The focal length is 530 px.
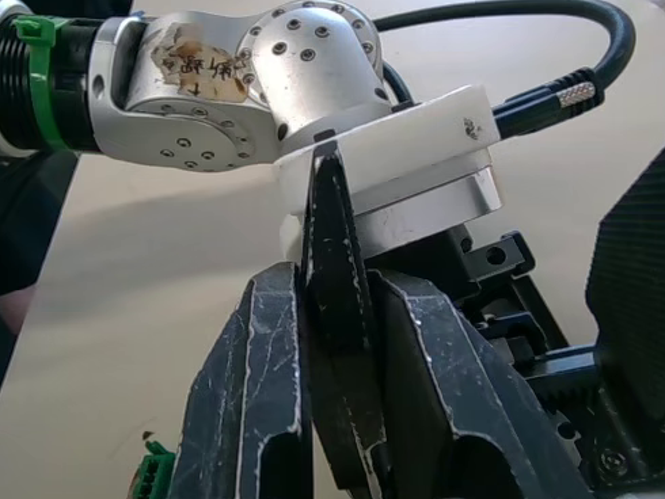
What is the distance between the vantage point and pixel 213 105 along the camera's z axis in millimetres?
198

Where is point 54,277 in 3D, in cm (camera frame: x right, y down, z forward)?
(-13.8, 1.4, 25.8)

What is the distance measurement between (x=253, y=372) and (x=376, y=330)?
2.7 centimetres

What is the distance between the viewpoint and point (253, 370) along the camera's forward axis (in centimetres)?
6.6

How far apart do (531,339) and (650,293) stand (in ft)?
0.127

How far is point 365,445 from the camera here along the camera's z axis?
0.092 metres

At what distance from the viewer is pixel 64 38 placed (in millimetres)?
203

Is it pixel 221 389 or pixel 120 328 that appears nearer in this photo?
pixel 221 389

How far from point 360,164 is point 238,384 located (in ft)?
0.193

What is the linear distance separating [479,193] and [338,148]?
33mm

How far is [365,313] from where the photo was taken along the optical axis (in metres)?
0.085

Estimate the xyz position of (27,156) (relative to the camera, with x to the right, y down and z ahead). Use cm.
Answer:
(-13.9, -4.2, 23.4)

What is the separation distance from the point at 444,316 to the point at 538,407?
0.055ft

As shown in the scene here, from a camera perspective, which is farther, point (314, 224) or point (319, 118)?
point (319, 118)

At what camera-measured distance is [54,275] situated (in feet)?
0.850

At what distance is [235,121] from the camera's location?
20.4cm

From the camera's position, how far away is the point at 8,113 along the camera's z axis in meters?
0.208

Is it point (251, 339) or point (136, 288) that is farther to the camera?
point (136, 288)

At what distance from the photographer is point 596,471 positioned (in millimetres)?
114

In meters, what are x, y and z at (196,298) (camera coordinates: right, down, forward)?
(-0.059, 0.022, 0.230)

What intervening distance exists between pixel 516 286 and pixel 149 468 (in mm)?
127

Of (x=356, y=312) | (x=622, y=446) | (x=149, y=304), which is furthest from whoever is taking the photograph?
(x=149, y=304)

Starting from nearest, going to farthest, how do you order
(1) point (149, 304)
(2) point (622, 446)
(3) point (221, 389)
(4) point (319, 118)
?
1. (3) point (221, 389)
2. (2) point (622, 446)
3. (4) point (319, 118)
4. (1) point (149, 304)
